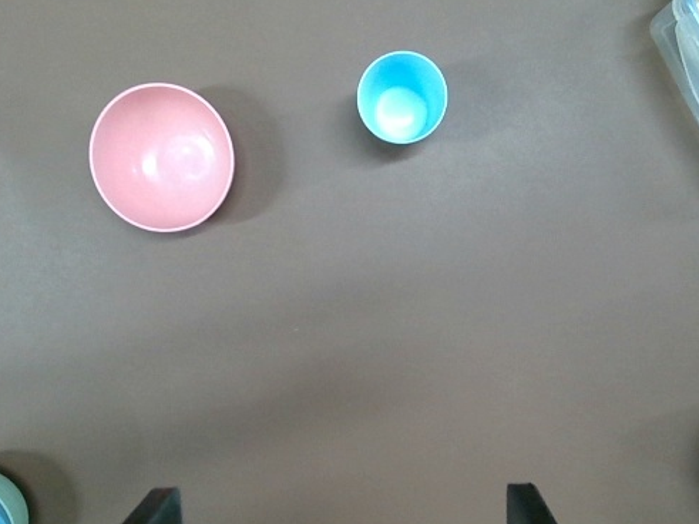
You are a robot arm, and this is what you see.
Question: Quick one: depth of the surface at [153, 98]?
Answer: Around 0.540 meters.

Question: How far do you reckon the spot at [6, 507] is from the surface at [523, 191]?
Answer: Around 0.615 meters.

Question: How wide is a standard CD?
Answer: A standard CD is 12 centimetres across.

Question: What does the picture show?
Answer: A pink bowl and a blue cup sit on a plain grey surface, with other items partly visible at the edges and dark gripper tips at the bottom.

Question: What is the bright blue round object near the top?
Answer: A blue cup

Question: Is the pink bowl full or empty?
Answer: Empty

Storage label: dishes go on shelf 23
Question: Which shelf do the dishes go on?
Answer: Shelf 23

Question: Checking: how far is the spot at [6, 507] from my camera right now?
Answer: Around 0.565 meters.

